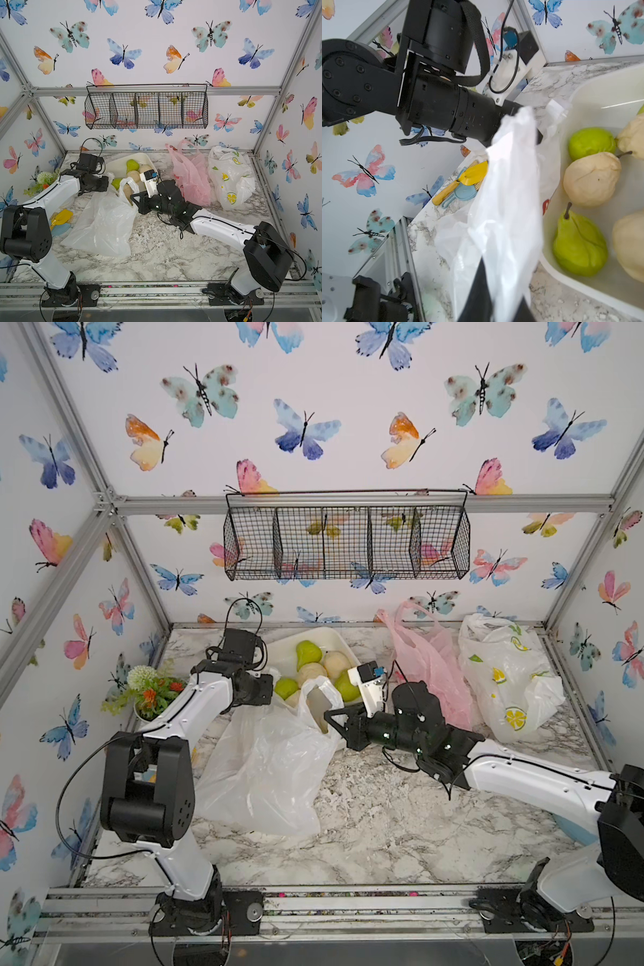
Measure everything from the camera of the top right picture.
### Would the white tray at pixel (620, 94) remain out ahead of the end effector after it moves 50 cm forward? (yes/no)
no

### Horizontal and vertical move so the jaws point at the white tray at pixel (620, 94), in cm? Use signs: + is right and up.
25.8, 3.6

